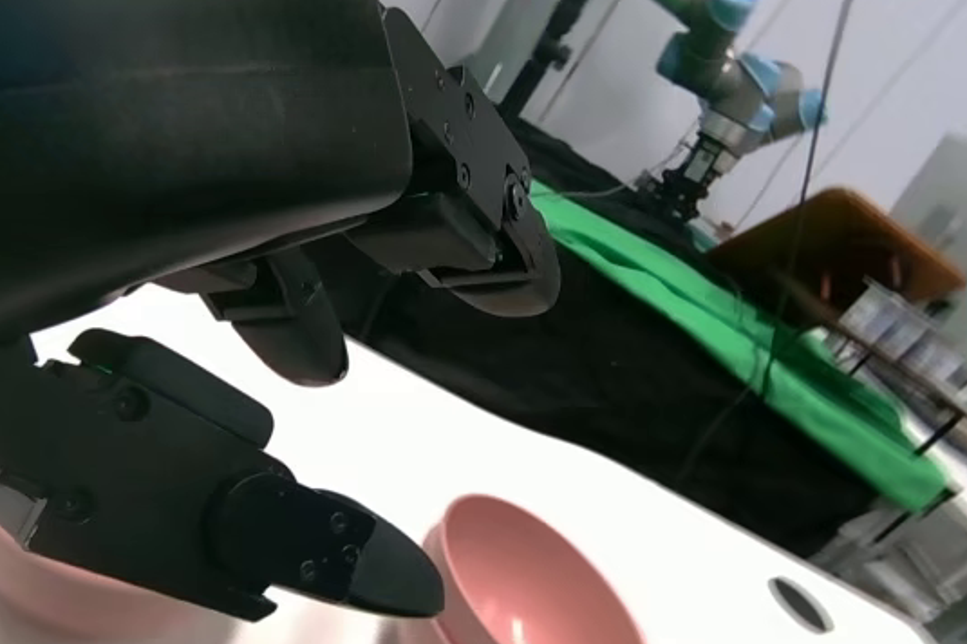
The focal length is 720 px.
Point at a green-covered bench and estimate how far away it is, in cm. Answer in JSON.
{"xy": [705, 306], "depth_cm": 94.9}
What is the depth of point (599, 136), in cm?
168.9
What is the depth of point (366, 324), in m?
0.870
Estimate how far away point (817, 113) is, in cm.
132.2
